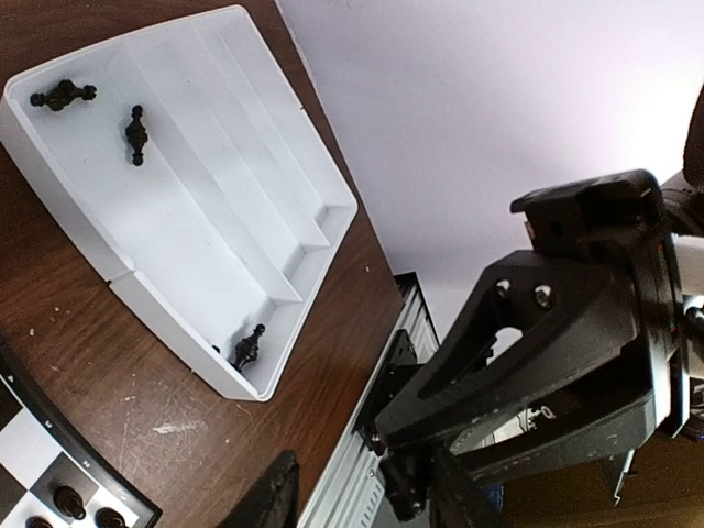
Q: Find the distance between the spot at pixel [638, 375] and the camera. Measure in mm. No need to be exact.
A: roughly 91mm
Q: Which is closer to the camera if you compare the spot at pixel [344, 358] and the spot at pixel [210, 123]?
A: the spot at pixel [210, 123]
Q: At what distance from the camera does the spot at pixel [360, 161] appear, in mm? No need to be exact.
A: roughly 568mm
Q: Guess how far the spot at pixel [384, 435] is from the lens. Measure in mm. No need to be exact.
A: roughly 96mm
